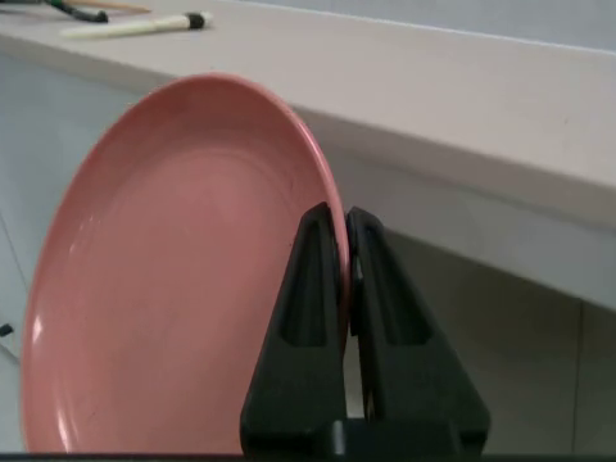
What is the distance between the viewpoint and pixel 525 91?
0.308 metres

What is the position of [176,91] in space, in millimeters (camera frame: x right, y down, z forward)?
(-51, -53, 159)

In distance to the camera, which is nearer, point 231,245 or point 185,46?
point 231,245

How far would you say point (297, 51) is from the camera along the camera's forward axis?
383 millimetres

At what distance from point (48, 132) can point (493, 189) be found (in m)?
0.421

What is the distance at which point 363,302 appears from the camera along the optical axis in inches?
3.63

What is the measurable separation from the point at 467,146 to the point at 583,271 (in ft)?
0.278

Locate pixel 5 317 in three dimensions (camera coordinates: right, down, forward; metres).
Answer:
(-0.627, 0.180, 0.856)

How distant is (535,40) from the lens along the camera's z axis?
661 millimetres

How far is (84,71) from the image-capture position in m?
0.318

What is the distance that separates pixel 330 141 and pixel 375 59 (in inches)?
7.54

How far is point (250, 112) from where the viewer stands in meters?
0.149

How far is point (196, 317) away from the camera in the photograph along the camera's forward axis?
0.161 m

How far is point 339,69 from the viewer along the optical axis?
325mm

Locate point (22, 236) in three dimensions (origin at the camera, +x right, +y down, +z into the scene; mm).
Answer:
(-413, 8, 597)

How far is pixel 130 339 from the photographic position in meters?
0.176

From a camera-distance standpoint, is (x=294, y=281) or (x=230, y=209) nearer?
(x=294, y=281)

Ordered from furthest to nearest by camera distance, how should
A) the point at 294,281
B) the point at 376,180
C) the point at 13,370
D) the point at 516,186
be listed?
1. the point at 13,370
2. the point at 376,180
3. the point at 516,186
4. the point at 294,281

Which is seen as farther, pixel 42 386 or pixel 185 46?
pixel 185 46

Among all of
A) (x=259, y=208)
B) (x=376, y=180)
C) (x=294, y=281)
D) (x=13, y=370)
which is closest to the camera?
(x=294, y=281)

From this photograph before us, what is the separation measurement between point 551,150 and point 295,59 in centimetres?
22.7

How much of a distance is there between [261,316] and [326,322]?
0.067 m

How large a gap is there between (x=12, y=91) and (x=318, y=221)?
0.454 m
